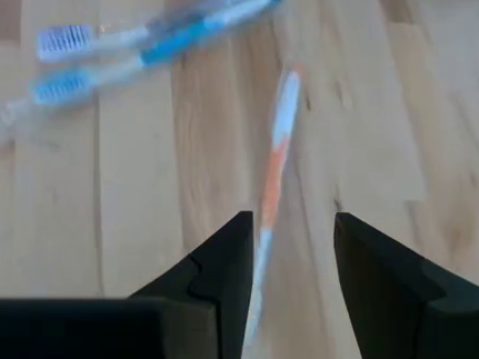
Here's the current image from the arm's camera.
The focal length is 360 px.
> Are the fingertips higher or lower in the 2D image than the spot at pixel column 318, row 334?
higher
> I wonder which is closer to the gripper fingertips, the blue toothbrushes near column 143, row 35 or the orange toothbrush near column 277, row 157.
orange toothbrush
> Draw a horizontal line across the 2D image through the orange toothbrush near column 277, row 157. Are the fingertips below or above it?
below
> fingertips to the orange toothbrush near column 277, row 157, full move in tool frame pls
0.1 cm to the right, 2.4 cm down, 12.9 cm forward
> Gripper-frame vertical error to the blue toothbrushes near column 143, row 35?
5.2 cm up
